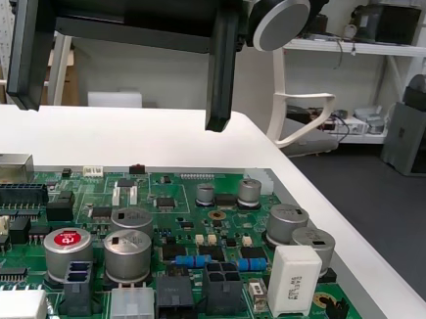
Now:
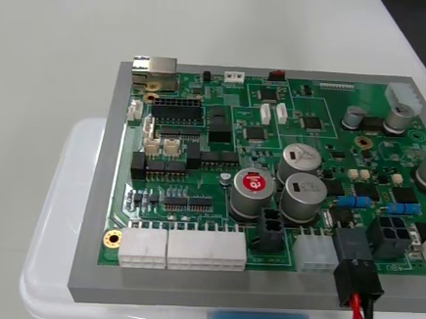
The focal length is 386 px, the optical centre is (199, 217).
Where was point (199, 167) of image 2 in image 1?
[27, 242]
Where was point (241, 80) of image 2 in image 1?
[100, 174]
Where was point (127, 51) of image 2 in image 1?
hidden
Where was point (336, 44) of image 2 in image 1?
hidden
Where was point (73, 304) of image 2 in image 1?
out of view
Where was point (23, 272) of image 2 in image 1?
out of view
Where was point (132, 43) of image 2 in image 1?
hidden
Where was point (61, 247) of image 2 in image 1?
out of view
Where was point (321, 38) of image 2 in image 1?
hidden
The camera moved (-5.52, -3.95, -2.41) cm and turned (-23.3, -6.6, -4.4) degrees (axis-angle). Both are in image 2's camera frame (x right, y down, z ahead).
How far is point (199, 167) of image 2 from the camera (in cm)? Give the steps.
Same point in image 1: (27, 242)
Lens distortion: small
Without the rotation = (27, 242) rotated by (23.3, 6.6, 4.4) degrees = (74, 70)
Parallax in x = 74 - 199 = -125 px
Pixels from centre = 74 - 199 = -125 px
Depth = (focal length * move right - pixels from centre * move ahead) / parallax = (386 * (-5.52) - (-125) * (-2.41)) / (-125) = (-2130.72 - 301.25) / (-125) = -2431.97 / (-125) = 19.5 cm
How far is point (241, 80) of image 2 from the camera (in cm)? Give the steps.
Same point in image 1: (100, 174)
Lens distortion: small
Without the rotation = (100, 174) rotated by (23.3, 6.6, 4.4) degrees = (147, -7)
Parallax in x = 147 - 241 = -94 px
Pixels from centre = 147 - 199 = -52 px
Depth = (focal length * move right - pixels from centre * move ahead) / parallax = (386 * (-5.52) - (-52) * (-2.41)) / (-94) = (-2130.72 - 125.32) / (-94) = -2256.04 / (-94) = 24.0 cm
